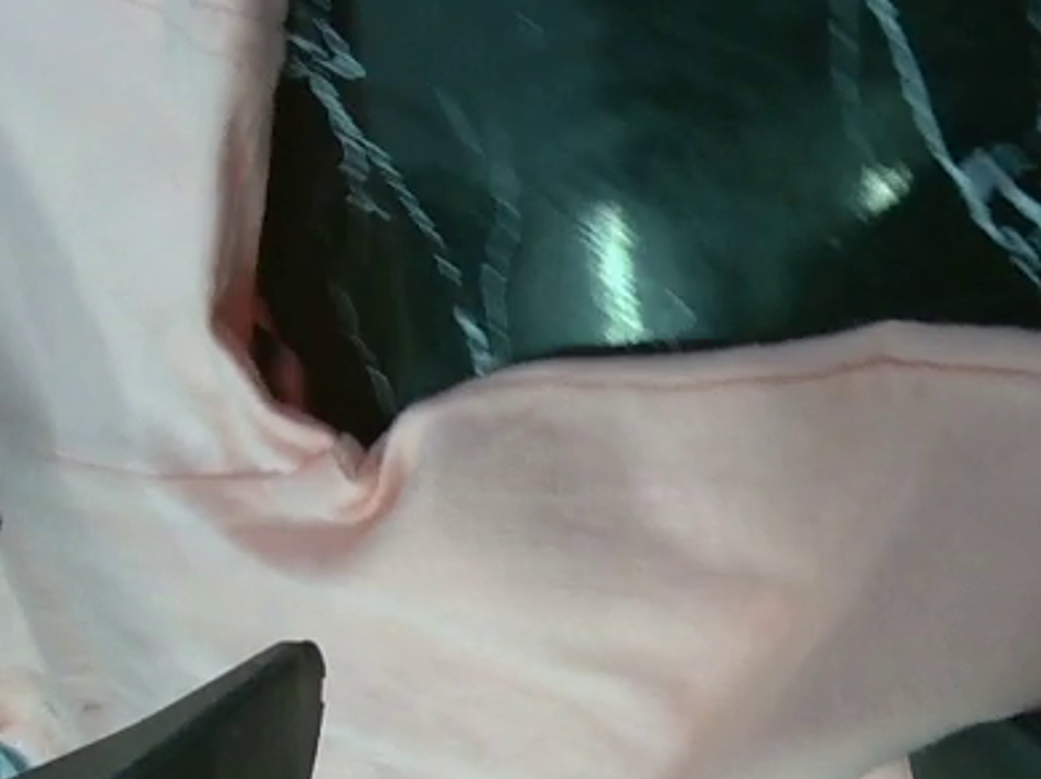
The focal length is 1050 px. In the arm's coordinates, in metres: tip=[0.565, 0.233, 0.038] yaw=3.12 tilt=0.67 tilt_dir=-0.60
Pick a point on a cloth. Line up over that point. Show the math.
Cloth: pixel (799, 561)
Spot straight below the gripper: (677, 594)
Offset right in the image ≈ 0.021 m
Offset up in the image ≈ 0.013 m
Image right, in the arm's axes = (cos(yaw), sin(yaw)) = (cos(3.12), sin(3.12)) = (-1.000, 0.022)
Image up, in the arm's axes = (-sin(yaw), cos(yaw)) = (-0.022, -1.000)
Move = offset right * image right + offset up * image up = 0.021 * (-1.000, 0.022) + 0.013 * (-0.022, -1.000) = (-0.021, -0.013) m
Goal = tip + move = (0.565, 0.233) + (-0.021, -0.013) = (0.544, 0.220) m
Distance to move = sqrt((-0.021)^2 + (-0.013)^2) = 0.025 m
Lined up before moving (within 0.02 m)? 0.025 >= 0.02, so no
